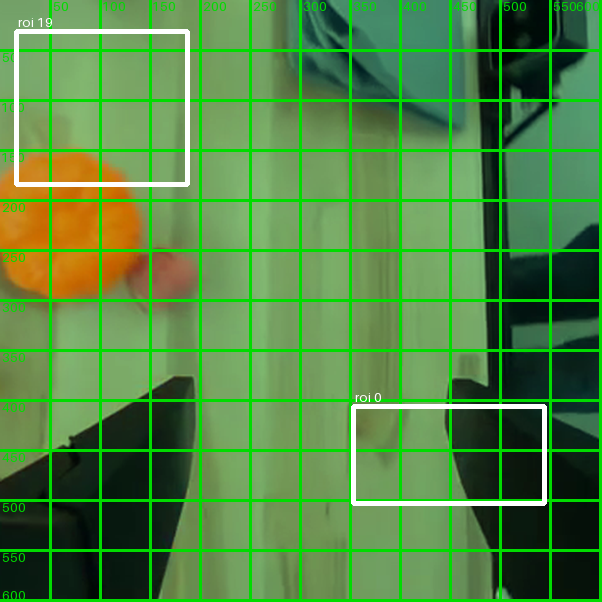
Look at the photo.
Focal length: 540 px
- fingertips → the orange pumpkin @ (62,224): 113 millimeters
